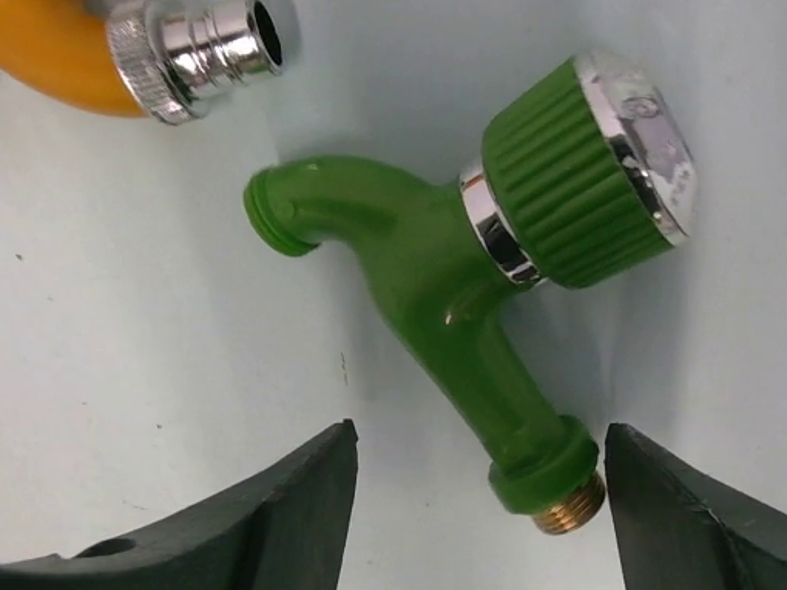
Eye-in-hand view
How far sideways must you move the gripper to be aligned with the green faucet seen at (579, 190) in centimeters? 1.8 centimetres right.
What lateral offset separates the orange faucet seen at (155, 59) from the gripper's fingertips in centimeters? 6.6 centimetres left.
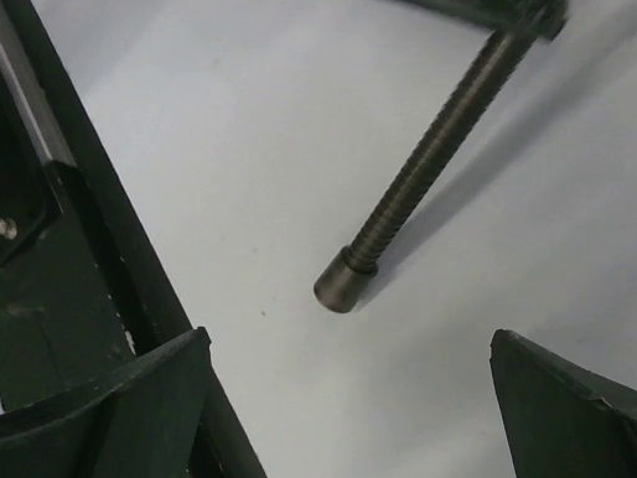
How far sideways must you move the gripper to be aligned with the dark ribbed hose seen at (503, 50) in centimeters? 5.4 centimetres right.
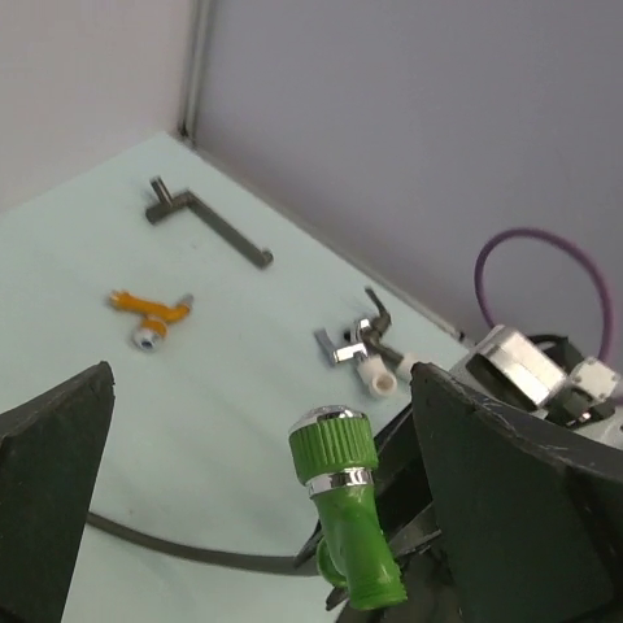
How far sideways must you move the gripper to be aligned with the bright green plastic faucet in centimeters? 3.0 centimetres right.
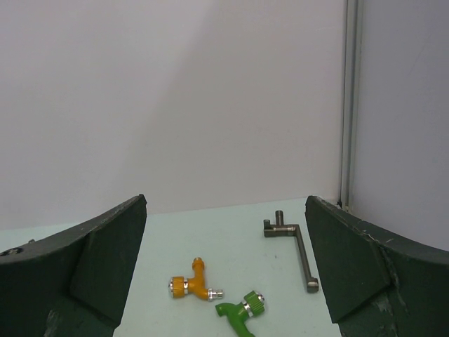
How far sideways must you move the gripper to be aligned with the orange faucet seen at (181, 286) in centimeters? 8.8 centimetres left.
